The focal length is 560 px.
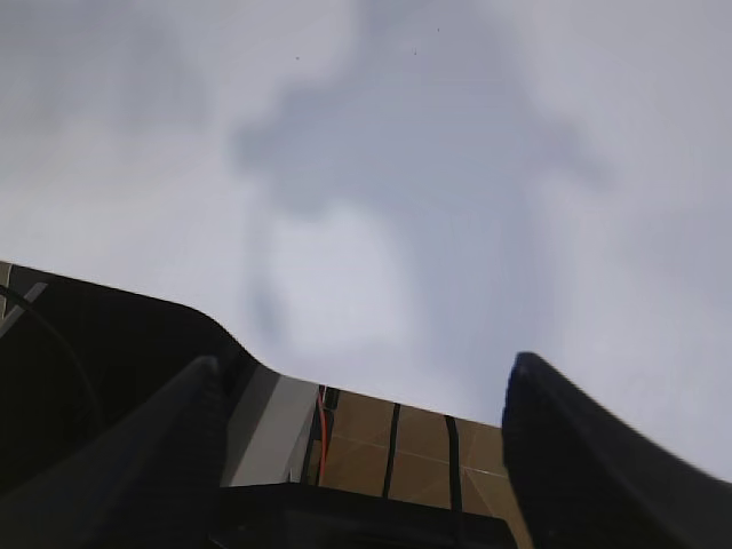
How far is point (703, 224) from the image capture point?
28.0 centimetres

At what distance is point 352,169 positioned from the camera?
277 mm

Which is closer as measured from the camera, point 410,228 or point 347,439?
point 410,228

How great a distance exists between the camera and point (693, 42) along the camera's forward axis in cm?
26.8

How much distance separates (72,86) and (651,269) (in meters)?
0.297

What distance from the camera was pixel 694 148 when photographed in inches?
10.82

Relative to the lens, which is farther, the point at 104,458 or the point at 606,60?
the point at 606,60

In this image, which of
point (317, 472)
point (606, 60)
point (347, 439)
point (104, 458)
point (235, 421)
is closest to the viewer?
point (104, 458)

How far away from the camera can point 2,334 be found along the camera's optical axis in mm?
624

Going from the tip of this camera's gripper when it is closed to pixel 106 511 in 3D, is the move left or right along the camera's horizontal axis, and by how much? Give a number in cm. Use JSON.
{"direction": "left", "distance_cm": 3.0}

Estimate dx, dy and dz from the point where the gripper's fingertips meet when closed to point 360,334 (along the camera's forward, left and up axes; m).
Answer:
(0.168, 0.003, -0.017)

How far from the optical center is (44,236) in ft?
0.924

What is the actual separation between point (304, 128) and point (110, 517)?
226 millimetres

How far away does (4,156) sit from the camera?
0.276 m

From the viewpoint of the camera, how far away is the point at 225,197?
279 millimetres

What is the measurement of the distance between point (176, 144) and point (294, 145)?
0.057 meters

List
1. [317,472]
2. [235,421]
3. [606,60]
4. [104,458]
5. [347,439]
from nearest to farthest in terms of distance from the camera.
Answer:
[104,458]
[606,60]
[235,421]
[317,472]
[347,439]

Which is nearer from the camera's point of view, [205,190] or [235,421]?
[205,190]

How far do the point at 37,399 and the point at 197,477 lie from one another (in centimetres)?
59.6

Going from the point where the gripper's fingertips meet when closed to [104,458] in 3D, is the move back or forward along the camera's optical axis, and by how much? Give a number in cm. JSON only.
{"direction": "back", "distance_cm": 4.2}

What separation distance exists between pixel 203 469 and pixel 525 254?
214mm

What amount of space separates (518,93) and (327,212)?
109 mm

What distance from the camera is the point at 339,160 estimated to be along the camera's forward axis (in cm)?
27.6

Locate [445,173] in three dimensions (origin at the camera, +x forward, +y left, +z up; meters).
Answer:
(0.277, -0.038, 0.039)

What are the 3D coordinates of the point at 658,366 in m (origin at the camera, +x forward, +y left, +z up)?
(0.291, -0.149, -0.059)

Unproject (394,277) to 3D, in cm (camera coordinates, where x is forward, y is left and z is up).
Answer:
(28.4, -1.3, -1.2)

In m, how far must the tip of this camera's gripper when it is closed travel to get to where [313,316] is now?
0.169
